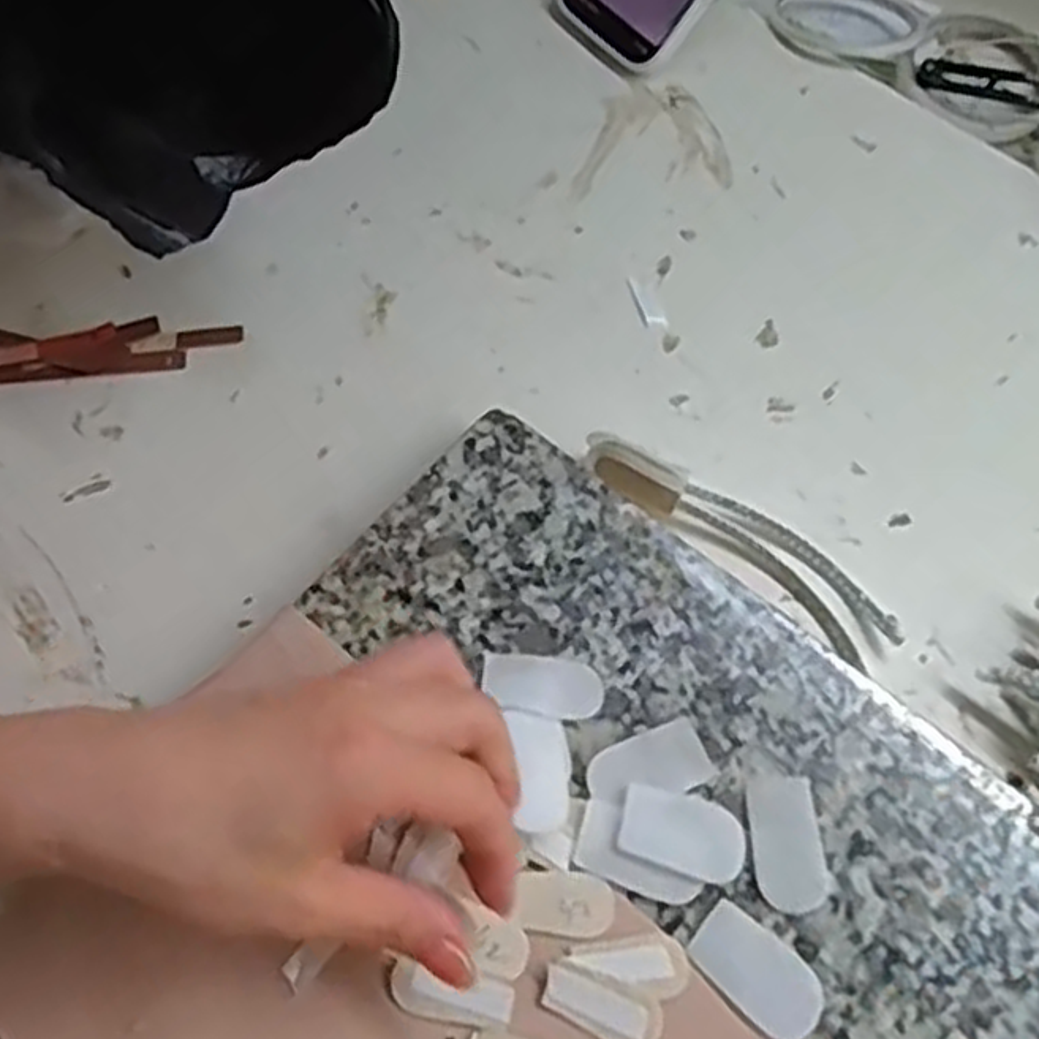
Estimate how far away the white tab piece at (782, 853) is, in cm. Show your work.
Edge pixels: (769, 774), (800, 916)
Real size ≈ 5.0 cm
Apparent size = √((800 − 769)² + (916 − 774)²) = 145 px
Focal length ≈ 1070 px
Depth = focal length × real size / apparent size = 1070 × 5.0 / 145 = 36.9 cm
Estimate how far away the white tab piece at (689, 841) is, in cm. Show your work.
Edge pixels: (621, 815), (746, 854)
Real size ≈ 4.5 cm
Apparent size = √((746 − 621)² + (854 − 815)²) = 131 px
Depth = focal length × real size / apparent size = 1070 × 4.5 / 131 = 36.8 cm
